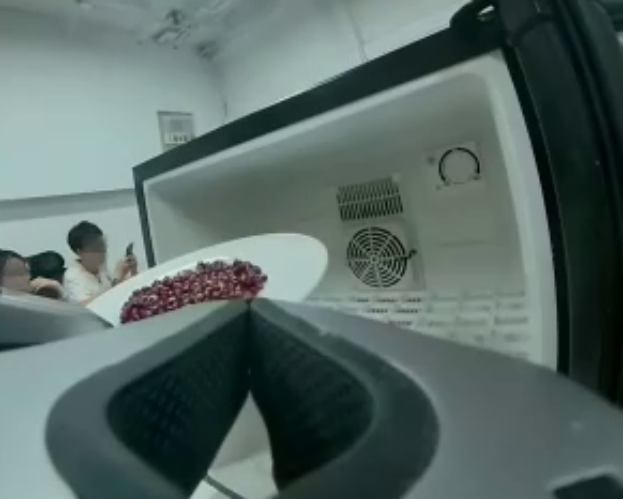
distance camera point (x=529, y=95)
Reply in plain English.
Its depth is about 0.4 feet.

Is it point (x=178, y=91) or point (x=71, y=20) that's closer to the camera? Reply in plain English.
point (x=71, y=20)

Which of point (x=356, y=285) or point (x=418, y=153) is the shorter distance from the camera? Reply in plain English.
Going with point (x=418, y=153).

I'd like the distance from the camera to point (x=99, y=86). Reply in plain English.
Depth: 6.9 feet.

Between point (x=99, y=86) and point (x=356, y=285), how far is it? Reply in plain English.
roughly 9.2 feet

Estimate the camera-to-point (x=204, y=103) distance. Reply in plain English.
Point (x=204, y=103) sits about 10.0 feet away.

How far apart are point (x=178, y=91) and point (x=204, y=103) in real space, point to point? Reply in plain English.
approx 1.1 feet

